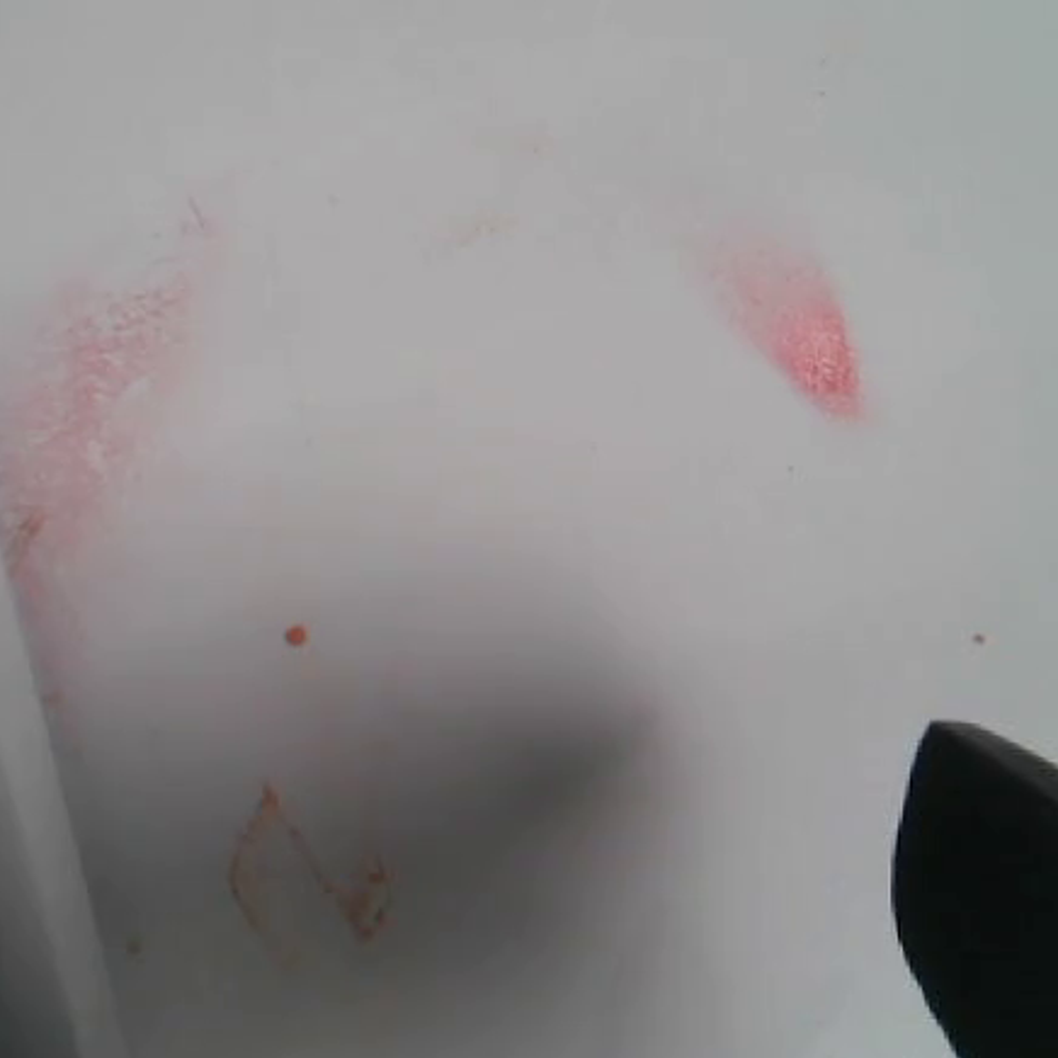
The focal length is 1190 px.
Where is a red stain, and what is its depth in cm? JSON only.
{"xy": [777, 297], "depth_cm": 16.6}
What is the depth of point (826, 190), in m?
0.169
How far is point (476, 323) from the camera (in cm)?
16.0
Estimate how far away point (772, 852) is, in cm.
15.3
